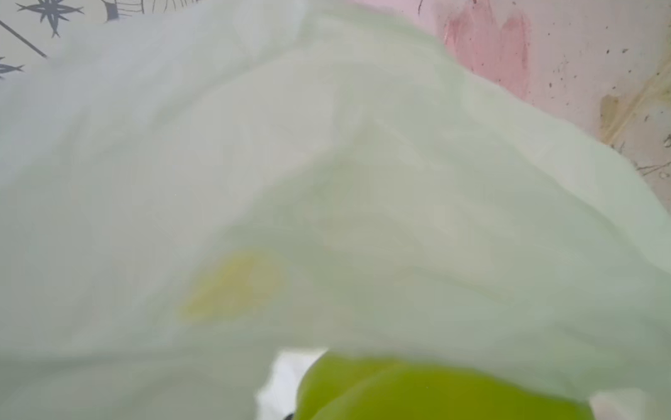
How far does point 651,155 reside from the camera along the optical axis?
7.79 inches

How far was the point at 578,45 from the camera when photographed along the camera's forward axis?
0.23 m

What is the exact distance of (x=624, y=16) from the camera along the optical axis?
0.654ft

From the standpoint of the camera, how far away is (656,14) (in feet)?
0.60

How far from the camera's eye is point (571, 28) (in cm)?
23.2

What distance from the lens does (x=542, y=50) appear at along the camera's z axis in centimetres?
25.7
